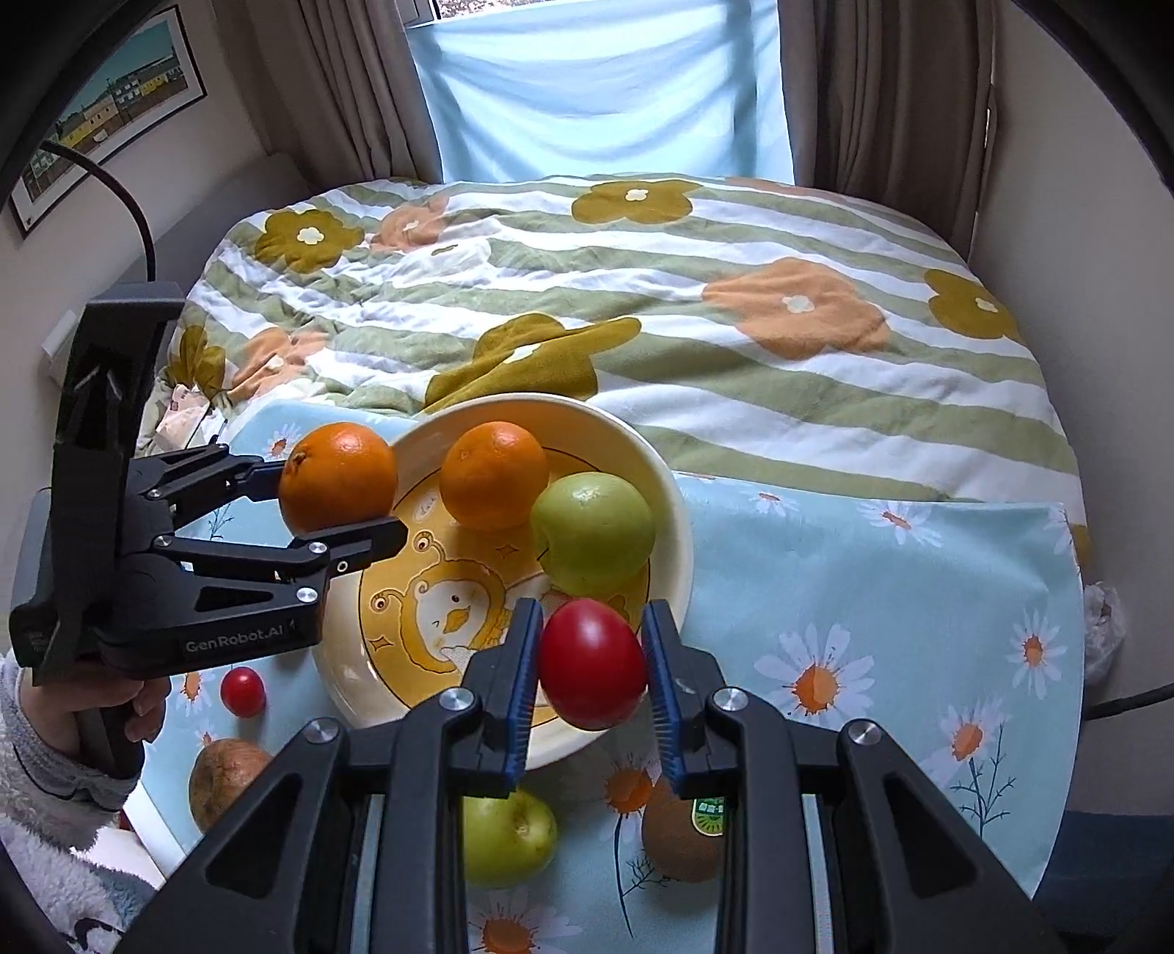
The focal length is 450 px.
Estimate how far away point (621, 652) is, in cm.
10.1
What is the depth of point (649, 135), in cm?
100.0
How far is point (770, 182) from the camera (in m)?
0.823
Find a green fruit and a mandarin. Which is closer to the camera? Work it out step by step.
Green fruit: pixel (593, 528), depth ≈ 18.2 cm
Mandarin: pixel (495, 472), depth ≈ 20.9 cm
Depths: 18.2 < 20.9
Closer: green fruit
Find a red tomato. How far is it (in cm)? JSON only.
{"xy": [593, 677], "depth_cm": 9.6}
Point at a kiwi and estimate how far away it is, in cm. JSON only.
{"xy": [674, 826], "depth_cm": 13.4}
